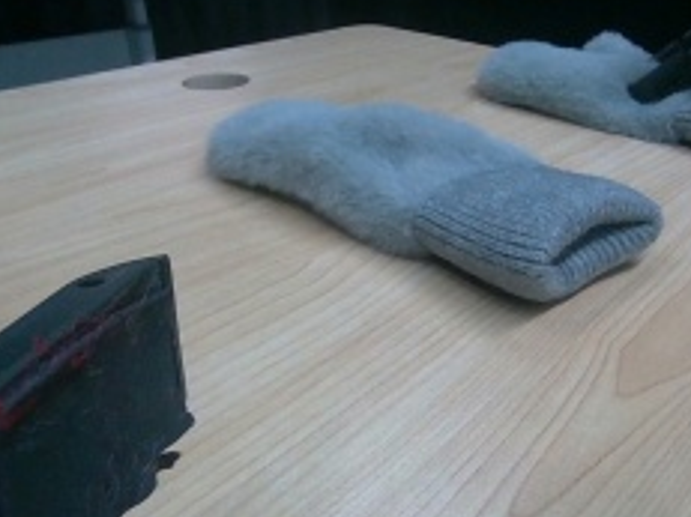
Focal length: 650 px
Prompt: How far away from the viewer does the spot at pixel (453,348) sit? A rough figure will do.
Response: I'd say 21cm.

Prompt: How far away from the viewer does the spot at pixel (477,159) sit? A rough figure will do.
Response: I'd say 28cm.

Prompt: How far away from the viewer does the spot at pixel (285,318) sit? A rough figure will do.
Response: I'd say 23cm.

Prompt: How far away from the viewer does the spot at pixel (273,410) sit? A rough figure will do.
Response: I'd say 19cm.

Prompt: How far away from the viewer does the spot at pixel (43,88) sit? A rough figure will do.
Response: I'd say 50cm.

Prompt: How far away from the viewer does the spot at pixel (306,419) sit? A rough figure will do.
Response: I'd say 19cm.

